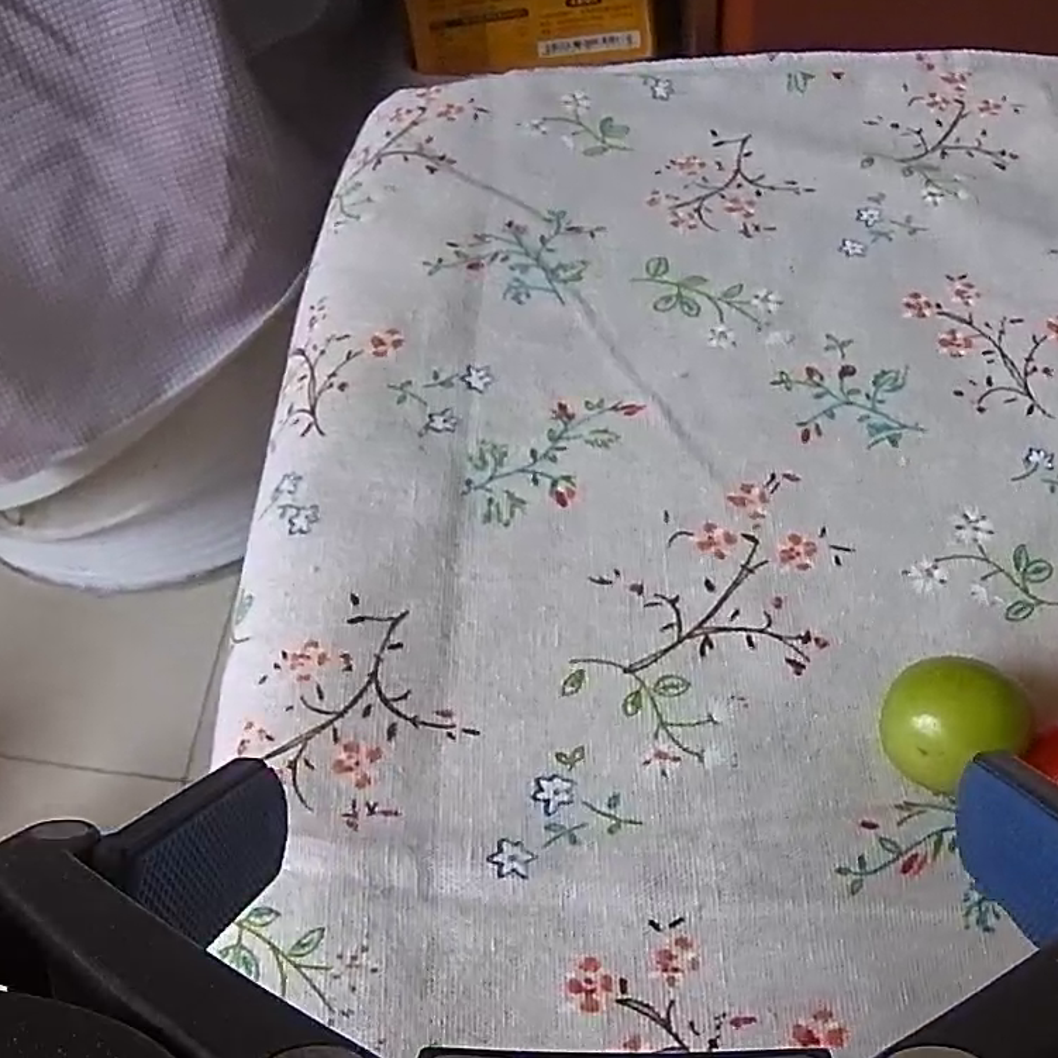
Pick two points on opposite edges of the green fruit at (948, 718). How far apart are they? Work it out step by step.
Real span ≈ 3.0 cm
Endpoints: (885, 757), (1011, 680)
Span in pixels = √((1011 - 885)² + (757 - 680)²) = 148 px
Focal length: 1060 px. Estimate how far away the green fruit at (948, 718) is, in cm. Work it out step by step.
Depth = focal length × real span / span in pixels = 1060 × 3.0 / 148 = 21.5 cm
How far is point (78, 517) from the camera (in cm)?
58.2
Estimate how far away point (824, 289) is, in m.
0.309
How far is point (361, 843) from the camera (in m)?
0.205
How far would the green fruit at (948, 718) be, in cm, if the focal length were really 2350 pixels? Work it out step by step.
Depth = focal length × real span / span in pixels = 2350 × 3.0 / 148 = 47.6 cm
